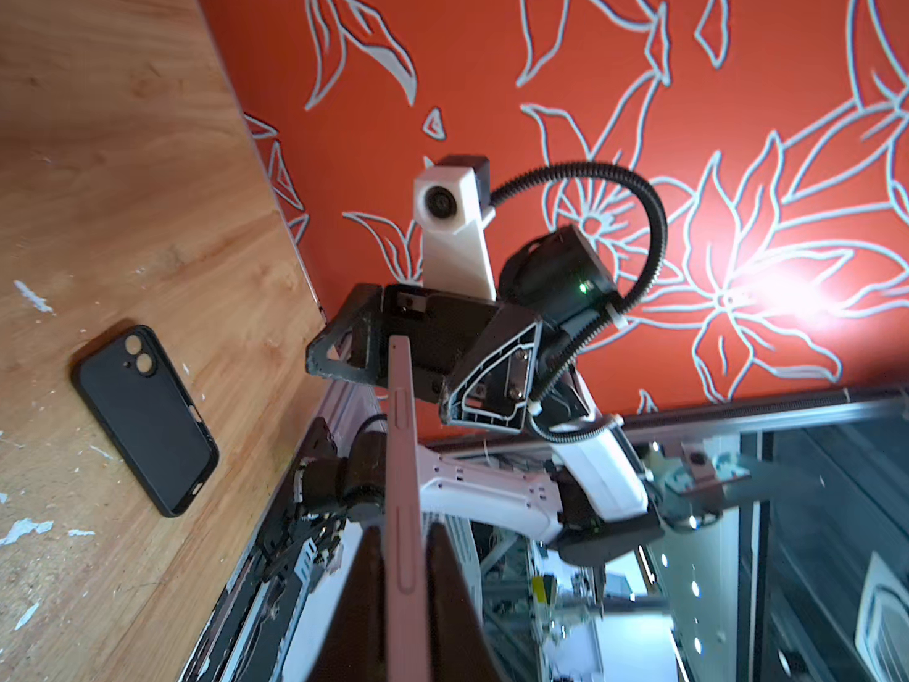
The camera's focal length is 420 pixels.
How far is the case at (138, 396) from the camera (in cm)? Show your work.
Physical size ≈ 15.1 cm
Edge pixels: (104, 344), (198, 490)
Size in the image = √((198 - 104)² + (490 - 344)²) = 174 px
Depth = focal length × physical size / size in the image = 420 × 15.1 / 174 = 36.4 cm
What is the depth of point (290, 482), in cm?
52.4
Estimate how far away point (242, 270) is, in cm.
52.4
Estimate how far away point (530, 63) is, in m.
0.57
